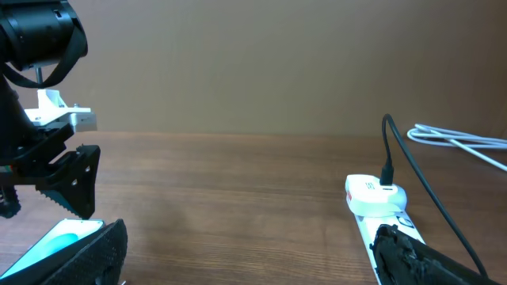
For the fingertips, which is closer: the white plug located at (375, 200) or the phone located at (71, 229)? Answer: The answer is the white plug.
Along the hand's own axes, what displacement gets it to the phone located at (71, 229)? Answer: Move the gripper 24.4 cm left, 18.1 cm down and 19.0 cm forward.
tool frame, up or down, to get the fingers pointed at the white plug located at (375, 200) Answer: Shift down.
